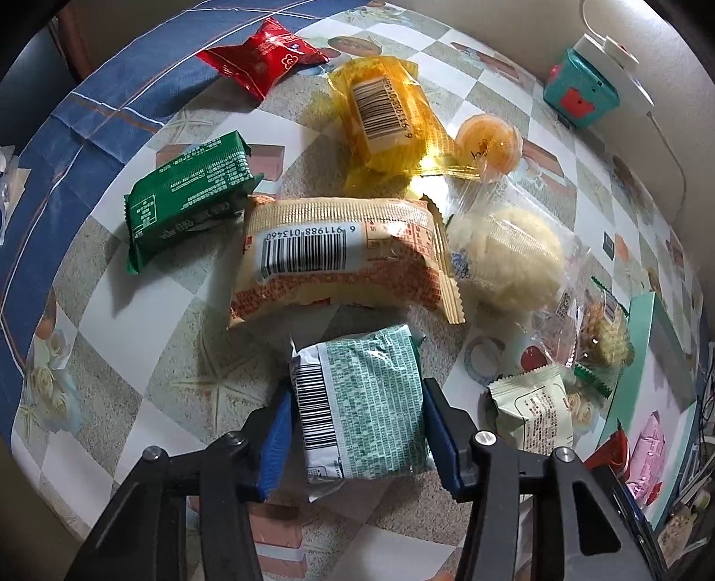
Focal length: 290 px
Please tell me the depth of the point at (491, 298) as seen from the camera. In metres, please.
Maybe 0.133 metres.
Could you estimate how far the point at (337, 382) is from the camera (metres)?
Somewhere near 0.101 metres.
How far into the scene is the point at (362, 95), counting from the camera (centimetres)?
I'd say 12.8 centimetres.
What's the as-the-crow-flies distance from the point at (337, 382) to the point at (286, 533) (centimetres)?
My estimate is 9.1 centimetres.
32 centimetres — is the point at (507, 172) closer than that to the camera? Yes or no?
Yes.
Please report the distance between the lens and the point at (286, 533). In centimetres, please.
10.0 centimetres or so.
